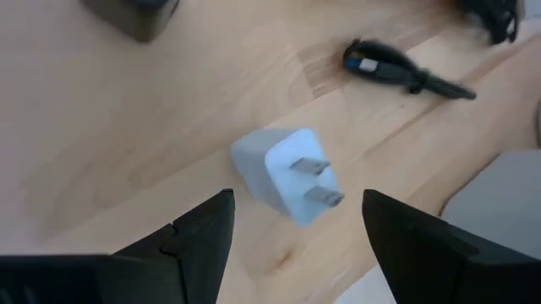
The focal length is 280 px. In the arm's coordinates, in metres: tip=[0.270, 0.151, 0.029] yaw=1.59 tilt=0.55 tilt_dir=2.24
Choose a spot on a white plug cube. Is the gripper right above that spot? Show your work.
White plug cube: at (282, 165)
Going straight down, the gripper lands at: (298, 200)
Error right in the image ≈ -0.010 m
Error up in the image ≈ 0.015 m
Image right, in the arm's axes = (cos(yaw), sin(yaw)) = (cos(1.59), sin(1.59)) = (-0.019, 1.000)
Image up, in the arm's axes = (-sin(yaw), cos(yaw)) = (-1.000, -0.019)
Move = error right × image right + error up × image up = -0.010 × (-0.019, 1.000) + 0.015 × (-1.000, -0.019) = (-0.015, -0.010) m
Goal = tip + move = (0.270, 0.151) + (-0.015, -0.010) = (0.255, 0.141) m
Distance to move = √((-0.015)² + (-0.010)²) = 0.018 m
Lined up (within 0.02 m)? 0.018 < 0.02, so yes
